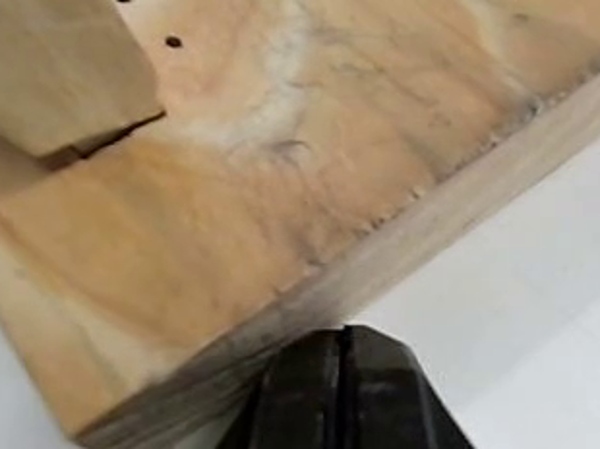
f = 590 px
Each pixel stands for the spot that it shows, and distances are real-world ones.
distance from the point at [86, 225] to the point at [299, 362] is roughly 3.3 cm
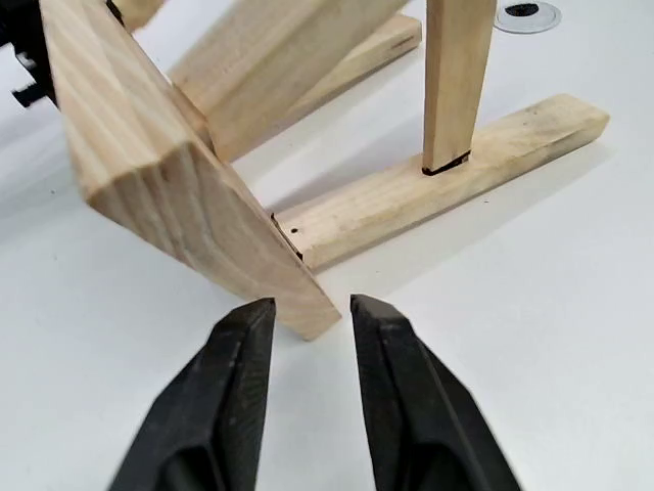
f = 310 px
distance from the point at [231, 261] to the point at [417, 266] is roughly 12.0 cm
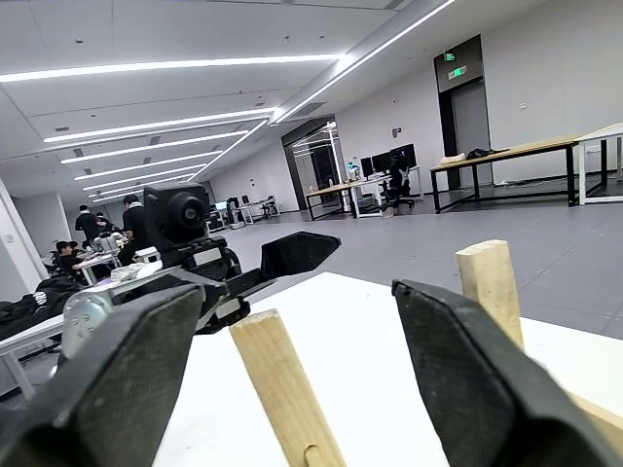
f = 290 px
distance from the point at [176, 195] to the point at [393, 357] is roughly 36.1 cm
